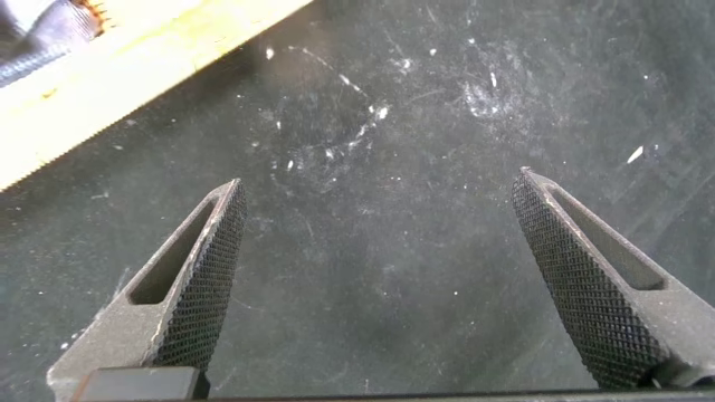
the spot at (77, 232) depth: 8.5 inches
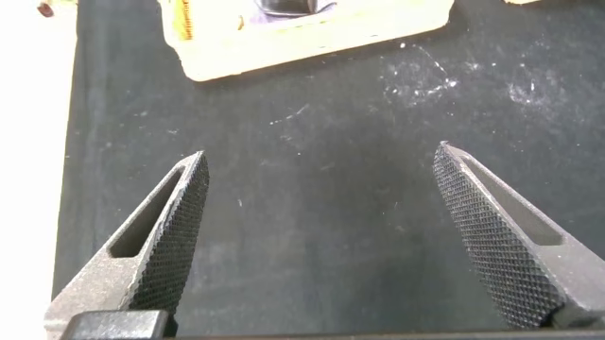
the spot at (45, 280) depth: 13.4 inches
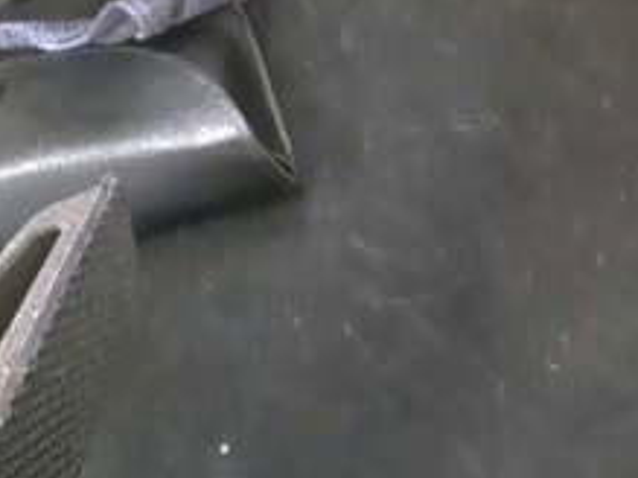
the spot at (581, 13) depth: 12.1 inches
